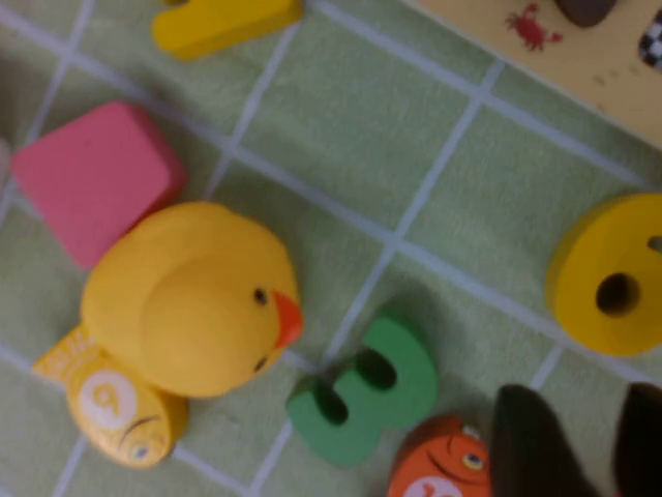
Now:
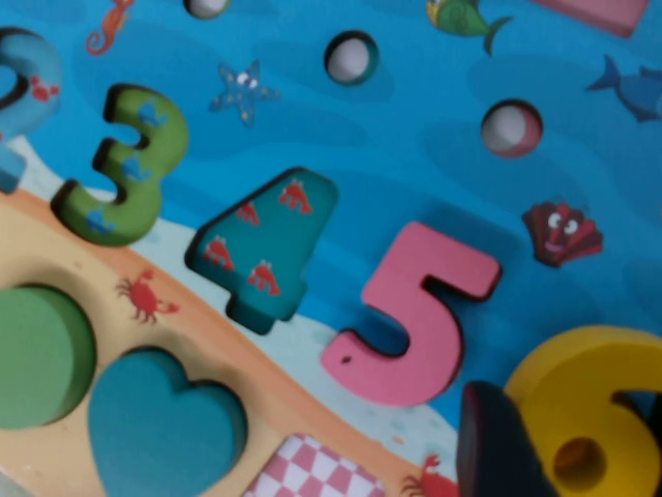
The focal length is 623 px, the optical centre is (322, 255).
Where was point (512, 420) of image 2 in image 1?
on the gripper
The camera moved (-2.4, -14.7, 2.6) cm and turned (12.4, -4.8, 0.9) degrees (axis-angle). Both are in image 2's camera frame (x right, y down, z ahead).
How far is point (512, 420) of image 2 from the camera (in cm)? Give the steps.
Match in image 1: it moves with the camera, so can't triangulate
Depth ≈ 9.7 cm
